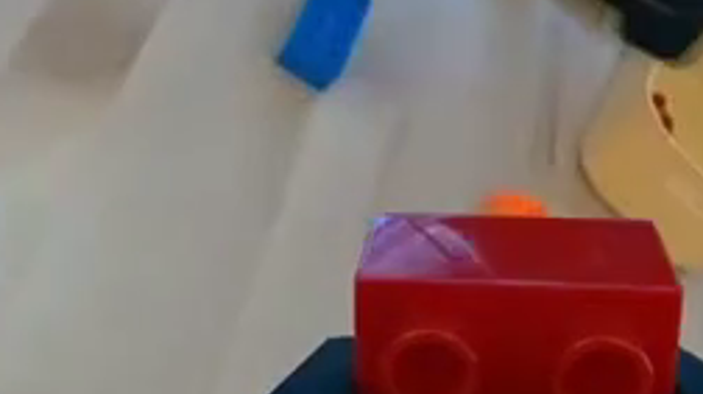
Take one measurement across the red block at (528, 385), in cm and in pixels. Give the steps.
True size ≈ 3.0 cm
Endpoints: (359, 381), (674, 390)
Size in the image = √((674 - 359)² + (390 - 381)²) = 315 px
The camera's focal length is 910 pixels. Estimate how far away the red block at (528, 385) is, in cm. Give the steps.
Distance = focal length · true size / size in the image = 910 · 3.0 / 315 = 8.7 cm
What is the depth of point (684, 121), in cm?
69.4
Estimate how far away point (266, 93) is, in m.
0.48
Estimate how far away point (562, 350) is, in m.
0.09
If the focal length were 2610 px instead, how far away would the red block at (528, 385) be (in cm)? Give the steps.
Distance = focal length · true size / size in the image = 2610 · 3.0 / 315 = 24.9 cm
